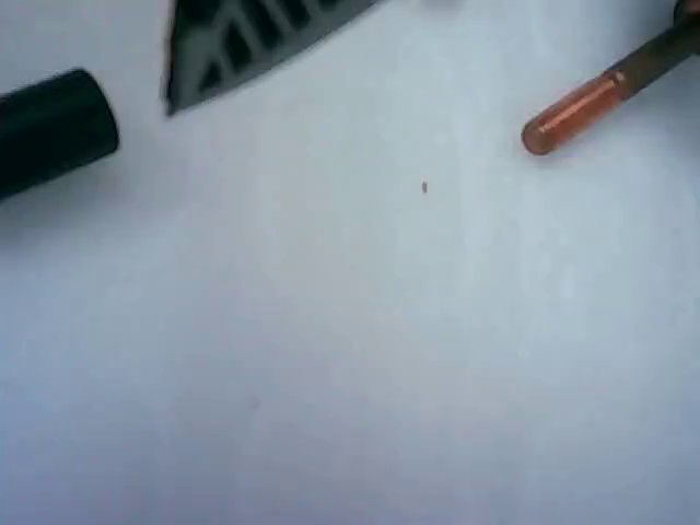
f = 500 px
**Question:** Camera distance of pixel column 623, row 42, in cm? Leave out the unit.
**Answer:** 18.9

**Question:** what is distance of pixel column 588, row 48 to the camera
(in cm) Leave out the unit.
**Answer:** 19.2

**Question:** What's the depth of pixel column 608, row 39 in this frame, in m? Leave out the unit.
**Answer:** 0.190

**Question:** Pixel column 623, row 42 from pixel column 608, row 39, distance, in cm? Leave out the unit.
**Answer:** 0.6

